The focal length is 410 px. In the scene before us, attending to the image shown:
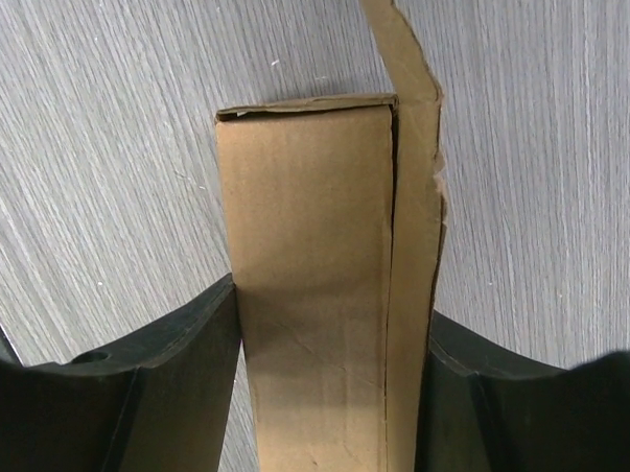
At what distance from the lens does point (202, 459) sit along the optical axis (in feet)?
0.322

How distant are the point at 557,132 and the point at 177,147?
7.75 inches

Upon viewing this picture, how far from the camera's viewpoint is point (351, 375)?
135mm

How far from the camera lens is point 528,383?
1.84 inches

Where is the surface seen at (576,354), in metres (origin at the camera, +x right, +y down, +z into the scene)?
(0.171, 0.078, 0.262)

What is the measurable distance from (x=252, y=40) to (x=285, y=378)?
0.483 ft

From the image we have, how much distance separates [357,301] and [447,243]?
118 millimetres

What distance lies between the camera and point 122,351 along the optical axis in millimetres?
81

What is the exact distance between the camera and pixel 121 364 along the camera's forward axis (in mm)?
72

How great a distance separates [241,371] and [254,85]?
15.8 cm

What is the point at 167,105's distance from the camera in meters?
0.192

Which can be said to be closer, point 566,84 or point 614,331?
point 566,84

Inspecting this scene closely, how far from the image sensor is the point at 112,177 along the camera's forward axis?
199 mm

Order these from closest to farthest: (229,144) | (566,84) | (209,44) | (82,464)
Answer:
(82,464) < (229,144) < (209,44) < (566,84)

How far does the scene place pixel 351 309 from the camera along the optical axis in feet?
0.424

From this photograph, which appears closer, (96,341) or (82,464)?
(82,464)

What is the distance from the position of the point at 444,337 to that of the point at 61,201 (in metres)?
0.192

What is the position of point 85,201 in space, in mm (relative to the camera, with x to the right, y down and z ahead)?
(-113, -17, 201)

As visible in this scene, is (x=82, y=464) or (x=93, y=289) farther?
(x=93, y=289)

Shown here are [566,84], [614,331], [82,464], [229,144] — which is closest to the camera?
[82,464]

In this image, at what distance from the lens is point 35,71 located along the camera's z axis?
182 mm

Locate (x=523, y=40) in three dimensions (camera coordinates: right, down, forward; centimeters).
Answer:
(10.3, -9.7, 19.8)

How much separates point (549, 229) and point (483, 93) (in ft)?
0.290
